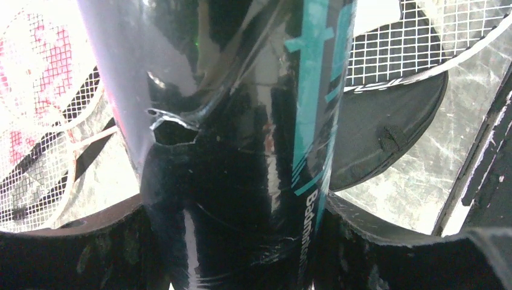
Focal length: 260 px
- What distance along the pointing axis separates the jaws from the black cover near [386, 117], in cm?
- Close to 8.3 cm.
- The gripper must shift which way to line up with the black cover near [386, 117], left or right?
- From what I can see, right.
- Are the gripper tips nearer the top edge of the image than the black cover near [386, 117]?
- No.
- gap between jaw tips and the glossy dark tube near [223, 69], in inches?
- roughly 4.2 in
